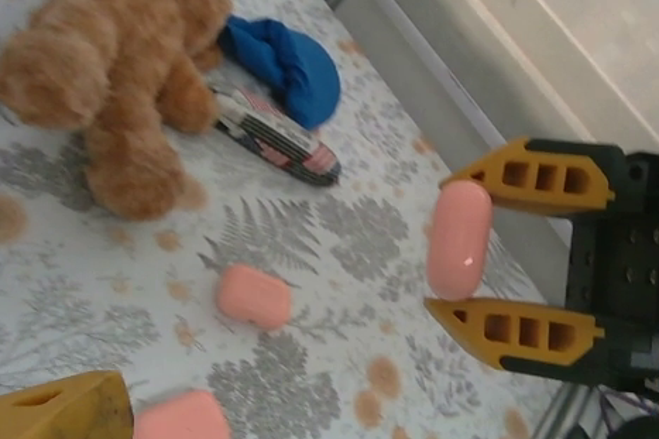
1. Edge to edge, how wide is the case at x=459, y=239? I need it in inches. Reply in plain English.
The breadth of the case at x=459, y=239 is about 0.9 in.
2. how long is the thing, the case at x=459, y=239
I need it in inches. Reply in plain English.
In the real world, the longest dimension of the case at x=459, y=239 is about 1.7 in.
